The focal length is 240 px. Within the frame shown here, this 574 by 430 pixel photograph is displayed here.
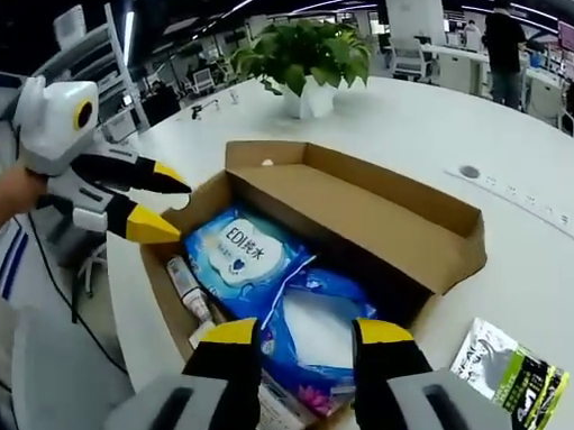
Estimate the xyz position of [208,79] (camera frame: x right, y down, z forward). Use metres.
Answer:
(-1.978, -3.296, 4.875)

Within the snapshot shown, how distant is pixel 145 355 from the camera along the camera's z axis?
0.226m

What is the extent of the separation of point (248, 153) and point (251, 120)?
47.8 cm

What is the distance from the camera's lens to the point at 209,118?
94.5 centimetres

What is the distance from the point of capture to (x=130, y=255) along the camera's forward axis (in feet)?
1.258

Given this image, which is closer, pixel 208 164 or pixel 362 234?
pixel 362 234

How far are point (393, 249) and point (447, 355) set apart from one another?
124mm

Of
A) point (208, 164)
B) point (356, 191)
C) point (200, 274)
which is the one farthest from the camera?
point (208, 164)

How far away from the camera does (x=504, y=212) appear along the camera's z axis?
9.45 inches

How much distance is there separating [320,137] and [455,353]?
1.612ft

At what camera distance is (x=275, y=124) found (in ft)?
2.169

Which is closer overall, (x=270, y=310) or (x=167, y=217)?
(x=270, y=310)

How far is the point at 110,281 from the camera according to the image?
343 mm

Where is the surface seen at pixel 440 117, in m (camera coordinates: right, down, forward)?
(0.404, -0.265, 0.495)

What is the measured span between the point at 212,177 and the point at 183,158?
424mm

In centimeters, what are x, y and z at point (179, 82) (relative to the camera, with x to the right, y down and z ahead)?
(-301.6, -359.2, 525.8)

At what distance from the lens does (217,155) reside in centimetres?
59.7

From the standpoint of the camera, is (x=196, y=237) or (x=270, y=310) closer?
(x=270, y=310)

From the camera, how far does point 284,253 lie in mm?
244

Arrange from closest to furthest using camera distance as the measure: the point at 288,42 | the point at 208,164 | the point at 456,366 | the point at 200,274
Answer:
1. the point at 456,366
2. the point at 200,274
3. the point at 288,42
4. the point at 208,164

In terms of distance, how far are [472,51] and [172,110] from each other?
5399mm

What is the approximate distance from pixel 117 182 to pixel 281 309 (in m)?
0.206

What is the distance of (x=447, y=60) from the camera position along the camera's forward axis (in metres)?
1.864
